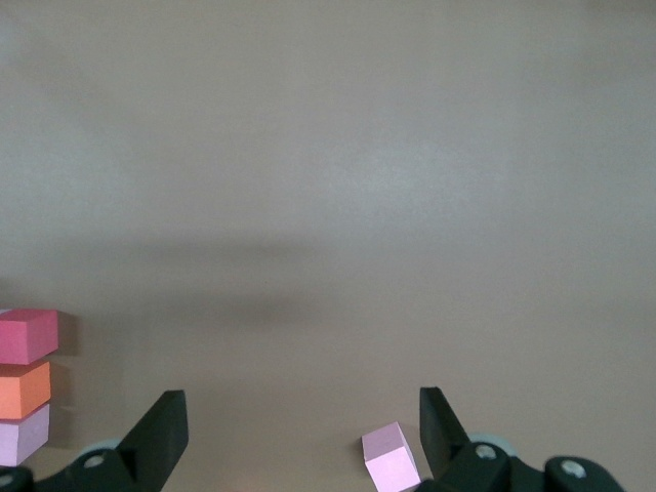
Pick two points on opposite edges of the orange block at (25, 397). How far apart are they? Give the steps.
Physical size ≈ 6.8 cm
Opposite edges: (25, 366), (25, 416)
Apparent size = 416 − 366 = 50 px
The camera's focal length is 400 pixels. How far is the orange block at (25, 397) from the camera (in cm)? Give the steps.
Distance from the camera = focal length × physical size ÷ apparent size = 400 × 6.8 ÷ 50 = 54.4 cm
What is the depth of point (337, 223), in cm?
57.1
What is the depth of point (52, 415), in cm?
59.8
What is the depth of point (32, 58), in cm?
54.8
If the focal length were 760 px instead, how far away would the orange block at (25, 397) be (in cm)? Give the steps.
Distance from the camera = focal length × physical size ÷ apparent size = 760 × 6.8 ÷ 50 = 103.4 cm
